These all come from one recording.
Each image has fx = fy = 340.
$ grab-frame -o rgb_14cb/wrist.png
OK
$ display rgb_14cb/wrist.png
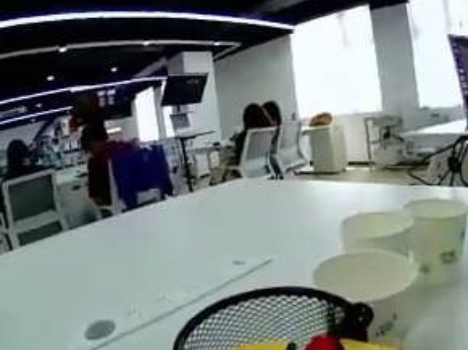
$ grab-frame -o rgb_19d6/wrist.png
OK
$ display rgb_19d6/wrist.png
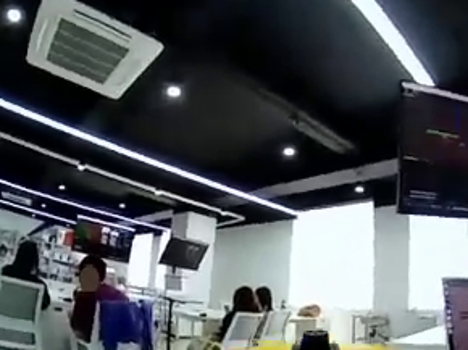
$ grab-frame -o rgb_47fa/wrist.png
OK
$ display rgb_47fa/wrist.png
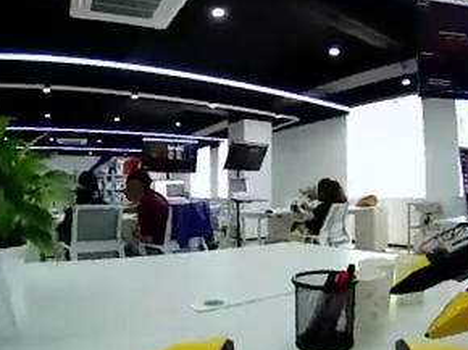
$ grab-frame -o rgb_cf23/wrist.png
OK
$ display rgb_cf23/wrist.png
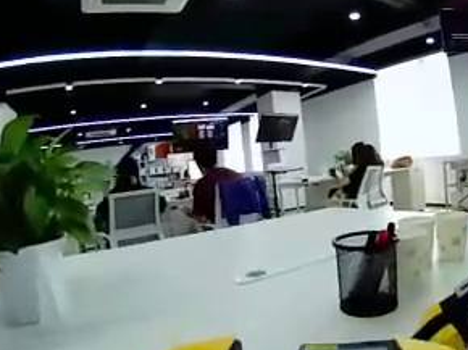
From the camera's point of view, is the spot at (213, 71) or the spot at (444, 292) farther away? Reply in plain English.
In terms of distance to the camera, between the spot at (444, 292) and the spot at (213, 71) the larger belongs to the spot at (213, 71).
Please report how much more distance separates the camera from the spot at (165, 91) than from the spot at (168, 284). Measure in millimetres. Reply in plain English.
Behind the spot at (168, 284), at a greater camera distance, sits the spot at (165, 91), by 5411 millimetres.
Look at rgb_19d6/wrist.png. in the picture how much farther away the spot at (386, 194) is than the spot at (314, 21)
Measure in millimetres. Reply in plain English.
The difference in camera distance, the spot at (386, 194) minus the spot at (314, 21), is 2515 millimetres.
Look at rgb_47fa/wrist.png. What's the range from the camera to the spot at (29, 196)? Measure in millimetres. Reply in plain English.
The photo places the spot at (29, 196) at a depth of 470 millimetres.
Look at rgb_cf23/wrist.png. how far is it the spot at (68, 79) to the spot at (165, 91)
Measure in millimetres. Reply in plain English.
The vector from the spot at (68, 79) to the spot at (165, 91) has a length of 1855 millimetres.
